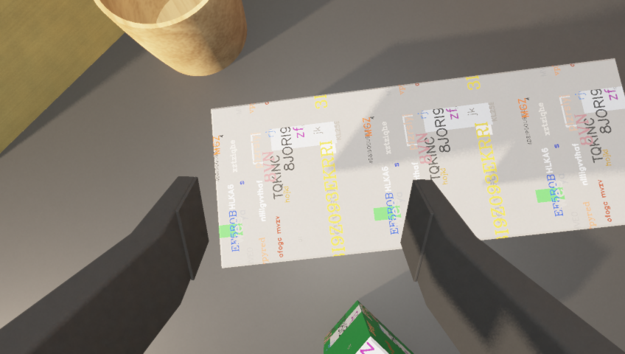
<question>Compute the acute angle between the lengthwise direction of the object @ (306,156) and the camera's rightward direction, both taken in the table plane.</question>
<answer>Approx. 6 degrees</answer>
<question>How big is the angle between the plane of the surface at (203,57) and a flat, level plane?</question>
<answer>Approx. 85 degrees</answer>
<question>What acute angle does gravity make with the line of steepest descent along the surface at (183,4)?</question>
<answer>Approx. 90 degrees</answer>
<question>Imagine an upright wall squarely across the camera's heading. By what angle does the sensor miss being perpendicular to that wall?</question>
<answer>Approx. 9 degrees</answer>
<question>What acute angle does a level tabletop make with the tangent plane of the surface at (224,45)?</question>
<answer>Approx. 85 degrees</answer>
